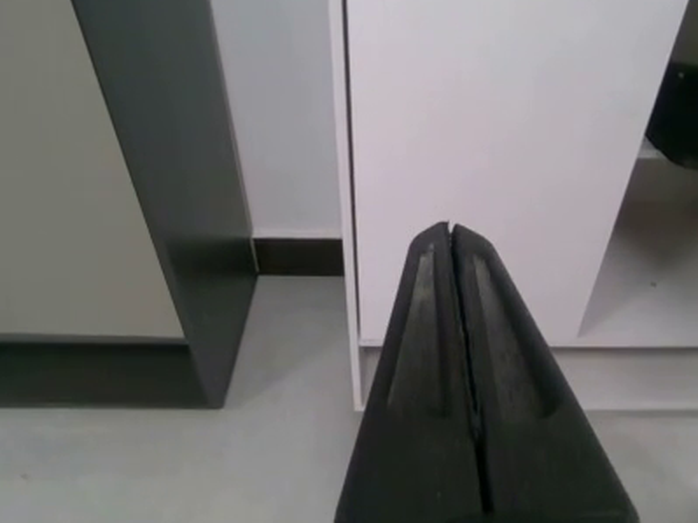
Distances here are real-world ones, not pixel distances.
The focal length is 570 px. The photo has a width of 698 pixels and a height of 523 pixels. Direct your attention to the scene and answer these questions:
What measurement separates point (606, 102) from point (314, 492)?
0.578m

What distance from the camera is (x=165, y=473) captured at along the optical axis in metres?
0.785

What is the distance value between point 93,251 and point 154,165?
0.120 m

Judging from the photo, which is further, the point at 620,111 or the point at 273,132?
the point at 273,132

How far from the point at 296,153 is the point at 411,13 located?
1.544 ft

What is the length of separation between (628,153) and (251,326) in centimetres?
63.6

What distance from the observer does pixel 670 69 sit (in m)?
0.674

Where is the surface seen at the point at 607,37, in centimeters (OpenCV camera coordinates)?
(21.1, -18.3, 45.7)

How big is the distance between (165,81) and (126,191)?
0.132m

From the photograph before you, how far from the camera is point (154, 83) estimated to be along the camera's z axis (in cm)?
61.1

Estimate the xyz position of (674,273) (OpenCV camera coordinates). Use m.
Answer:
(0.458, 0.017, 0.779)

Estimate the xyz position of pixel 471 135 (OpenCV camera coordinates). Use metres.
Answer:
(0.111, -0.115, 0.524)

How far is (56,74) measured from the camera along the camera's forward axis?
0.516 meters

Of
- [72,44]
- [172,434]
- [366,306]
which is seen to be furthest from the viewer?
[172,434]

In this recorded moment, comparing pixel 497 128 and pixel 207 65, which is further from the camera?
pixel 207 65

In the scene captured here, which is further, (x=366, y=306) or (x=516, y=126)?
(x=366, y=306)

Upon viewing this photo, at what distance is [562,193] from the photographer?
1.832 ft

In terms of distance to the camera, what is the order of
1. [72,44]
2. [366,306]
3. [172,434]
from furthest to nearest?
1. [172,434]
2. [366,306]
3. [72,44]

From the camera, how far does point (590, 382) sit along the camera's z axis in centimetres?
81.0

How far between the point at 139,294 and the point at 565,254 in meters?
0.483

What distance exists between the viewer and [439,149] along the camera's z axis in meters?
0.536

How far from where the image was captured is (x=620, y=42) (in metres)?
0.458

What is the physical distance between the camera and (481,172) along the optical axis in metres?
0.549
